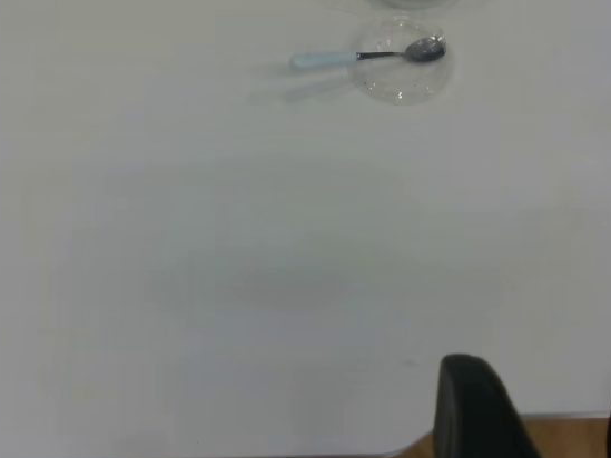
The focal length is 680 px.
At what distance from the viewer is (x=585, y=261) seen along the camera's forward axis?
1.670 feet

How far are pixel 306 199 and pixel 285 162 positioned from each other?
37 mm

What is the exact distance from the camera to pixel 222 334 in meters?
0.477

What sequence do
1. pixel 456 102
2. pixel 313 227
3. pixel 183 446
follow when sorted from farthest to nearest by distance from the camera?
pixel 456 102, pixel 313 227, pixel 183 446

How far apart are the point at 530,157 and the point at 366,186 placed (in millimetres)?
133

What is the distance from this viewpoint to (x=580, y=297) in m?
0.496

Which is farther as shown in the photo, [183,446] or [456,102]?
[456,102]

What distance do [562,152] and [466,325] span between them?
171 millimetres

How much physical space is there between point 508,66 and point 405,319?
0.249 m

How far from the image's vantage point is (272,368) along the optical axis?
467mm

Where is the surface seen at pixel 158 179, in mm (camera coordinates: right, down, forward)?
(-114, -39, 531)

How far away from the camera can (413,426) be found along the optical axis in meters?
0.452

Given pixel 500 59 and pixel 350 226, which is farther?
pixel 500 59

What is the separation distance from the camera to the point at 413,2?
0.620 metres

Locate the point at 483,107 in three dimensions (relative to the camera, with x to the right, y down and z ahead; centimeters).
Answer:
(14.6, -10.0, 57.0)

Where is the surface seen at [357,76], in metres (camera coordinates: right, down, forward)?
(0.044, -0.129, 0.581)

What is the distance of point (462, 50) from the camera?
23.47 inches

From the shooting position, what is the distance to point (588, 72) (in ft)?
1.929

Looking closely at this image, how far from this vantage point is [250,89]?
0.572m

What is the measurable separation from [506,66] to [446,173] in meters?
0.123

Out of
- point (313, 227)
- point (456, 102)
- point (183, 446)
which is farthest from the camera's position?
point (456, 102)

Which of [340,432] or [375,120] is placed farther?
[375,120]

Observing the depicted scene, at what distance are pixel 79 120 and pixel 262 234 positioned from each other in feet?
0.592
